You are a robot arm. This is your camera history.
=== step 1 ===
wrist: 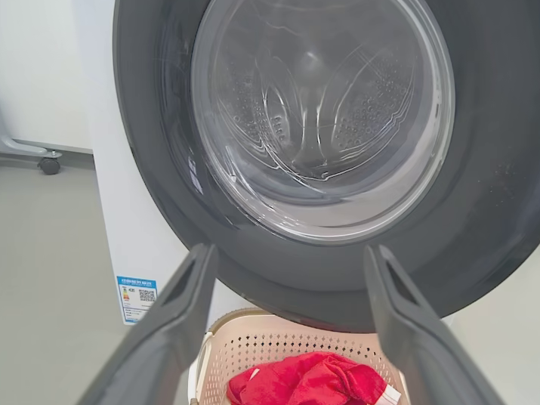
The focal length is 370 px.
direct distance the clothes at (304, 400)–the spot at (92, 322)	40.2 centimeters.
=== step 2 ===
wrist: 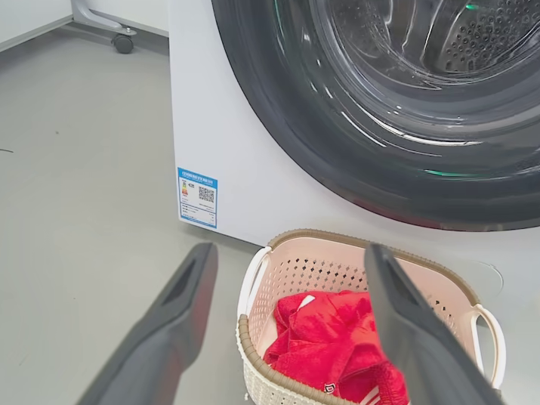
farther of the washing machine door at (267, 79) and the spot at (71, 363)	The spot at (71, 363).
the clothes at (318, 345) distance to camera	39.8 centimeters.
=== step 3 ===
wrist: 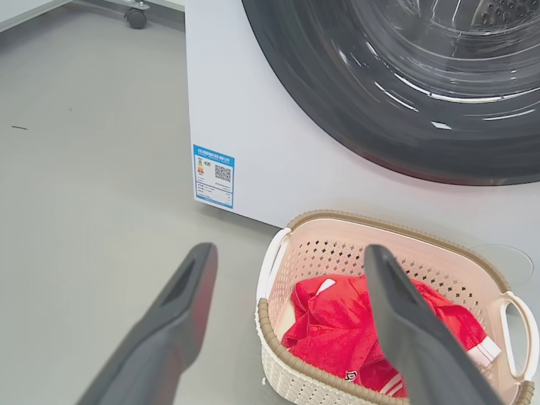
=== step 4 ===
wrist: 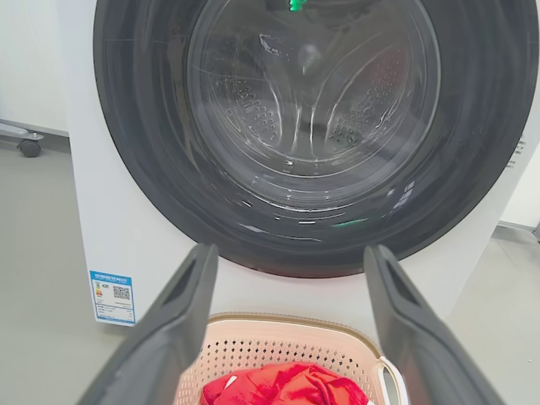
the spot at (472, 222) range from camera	43.1 centimeters.
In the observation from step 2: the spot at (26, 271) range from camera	50.8 centimeters.
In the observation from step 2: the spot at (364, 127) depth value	36.8 centimeters.
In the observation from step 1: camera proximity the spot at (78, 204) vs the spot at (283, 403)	The spot at (283, 403).
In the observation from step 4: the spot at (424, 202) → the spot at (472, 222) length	8.6 centimeters.
